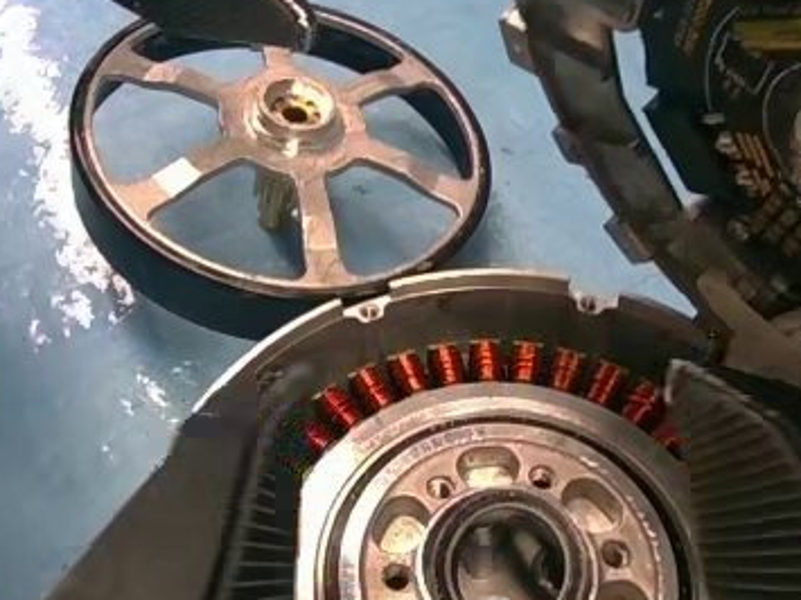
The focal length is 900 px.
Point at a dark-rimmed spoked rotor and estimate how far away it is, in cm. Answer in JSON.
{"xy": [294, 125], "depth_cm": 17.7}
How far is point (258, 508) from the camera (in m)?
0.08
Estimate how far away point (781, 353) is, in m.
0.12
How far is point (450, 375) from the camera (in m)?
0.14
